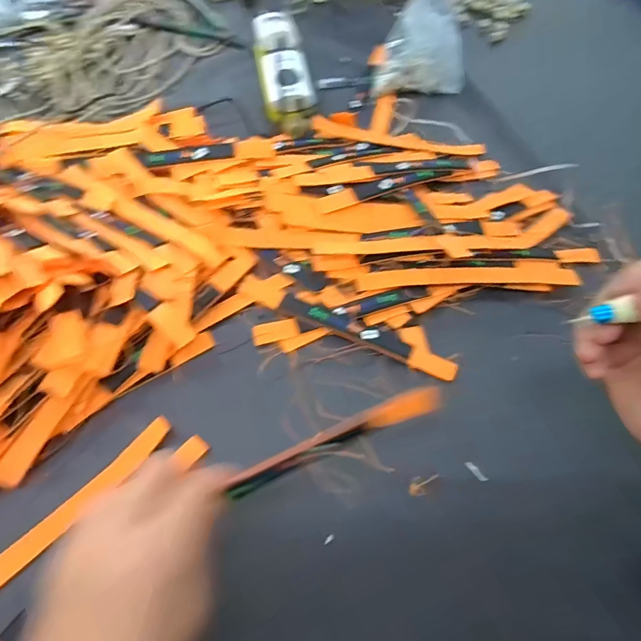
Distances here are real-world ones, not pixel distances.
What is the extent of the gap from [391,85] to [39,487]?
621mm

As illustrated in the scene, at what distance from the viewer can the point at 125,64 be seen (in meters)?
0.627

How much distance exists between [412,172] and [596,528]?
0.380 m

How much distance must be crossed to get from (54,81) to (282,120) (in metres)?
0.352

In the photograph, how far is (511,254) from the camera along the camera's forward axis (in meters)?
0.428

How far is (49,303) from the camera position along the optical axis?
328 mm

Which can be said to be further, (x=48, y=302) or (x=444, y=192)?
(x=444, y=192)

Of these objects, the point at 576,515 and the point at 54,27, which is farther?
the point at 54,27

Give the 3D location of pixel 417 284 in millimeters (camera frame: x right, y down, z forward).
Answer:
(99, -37, 415)

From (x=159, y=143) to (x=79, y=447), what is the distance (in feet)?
1.121

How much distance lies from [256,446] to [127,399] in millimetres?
127

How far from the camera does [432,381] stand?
0.368m

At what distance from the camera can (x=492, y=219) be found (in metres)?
0.461

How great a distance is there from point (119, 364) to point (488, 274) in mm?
361

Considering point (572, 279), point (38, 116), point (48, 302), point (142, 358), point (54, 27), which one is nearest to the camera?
point (48, 302)

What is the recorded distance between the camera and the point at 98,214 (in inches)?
17.75

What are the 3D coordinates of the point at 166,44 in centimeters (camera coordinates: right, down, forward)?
(-24.6, -44.0, 65.0)

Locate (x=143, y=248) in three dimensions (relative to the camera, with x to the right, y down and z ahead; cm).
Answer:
(-17.9, -7.3, 41.3)

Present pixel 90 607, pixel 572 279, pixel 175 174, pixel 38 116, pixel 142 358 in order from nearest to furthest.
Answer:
pixel 90 607
pixel 142 358
pixel 572 279
pixel 175 174
pixel 38 116

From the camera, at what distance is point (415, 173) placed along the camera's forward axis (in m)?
0.477

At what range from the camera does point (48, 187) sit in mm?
471

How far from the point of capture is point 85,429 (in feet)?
1.166

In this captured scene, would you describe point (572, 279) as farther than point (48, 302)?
Yes
